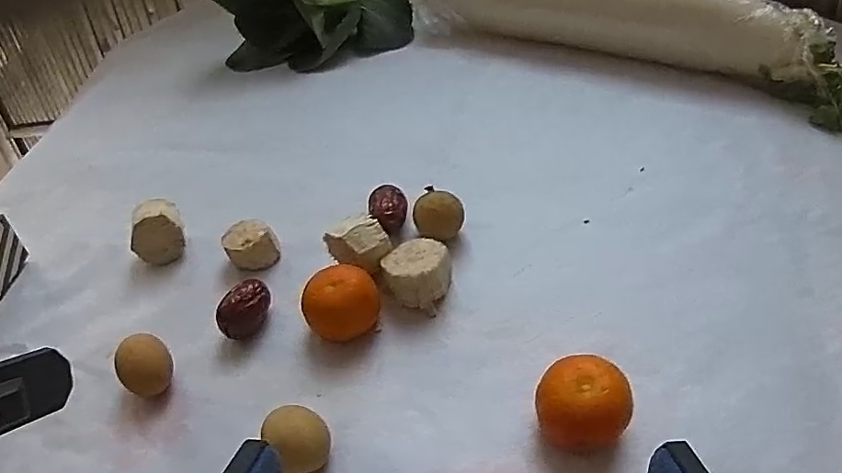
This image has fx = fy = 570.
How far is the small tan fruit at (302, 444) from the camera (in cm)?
19.8
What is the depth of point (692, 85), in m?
0.345
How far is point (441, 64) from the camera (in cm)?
38.0
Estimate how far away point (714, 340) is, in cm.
21.8
